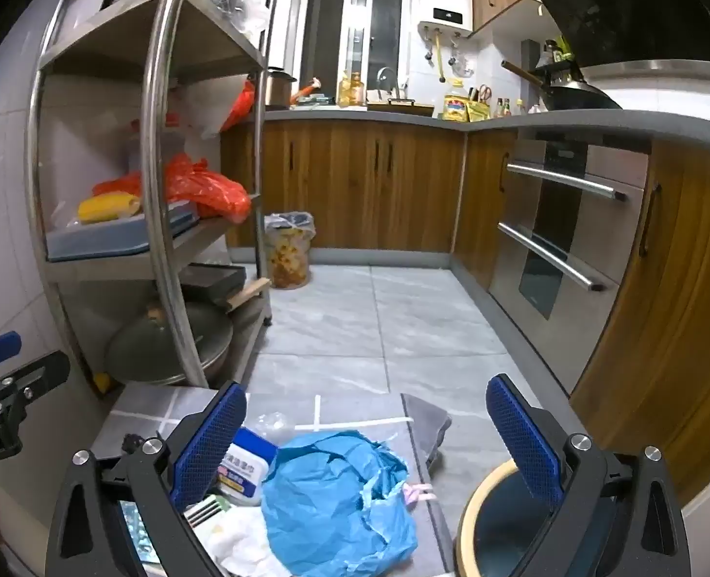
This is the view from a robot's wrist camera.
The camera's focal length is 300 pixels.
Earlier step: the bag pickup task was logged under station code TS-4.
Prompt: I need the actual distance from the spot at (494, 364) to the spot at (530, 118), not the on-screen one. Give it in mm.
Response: Approximately 803 mm.

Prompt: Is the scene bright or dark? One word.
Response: Bright

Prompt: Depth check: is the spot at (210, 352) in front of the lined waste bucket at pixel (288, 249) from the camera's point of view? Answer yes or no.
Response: Yes

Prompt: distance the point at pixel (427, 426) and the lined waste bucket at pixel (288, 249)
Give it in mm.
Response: Roughly 952 mm.

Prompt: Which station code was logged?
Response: TS-4

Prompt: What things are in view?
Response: Metal shelves, wooden cabinets, wok, bins, blue plastic bag

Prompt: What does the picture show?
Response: A kitchen with wooden cabinets and a metal shelf rack, seen past gripper jaws above a low surface holding a crumpled blue plastic bag and other items.

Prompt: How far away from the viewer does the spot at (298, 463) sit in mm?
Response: Roughly 271 mm from the viewpoint.

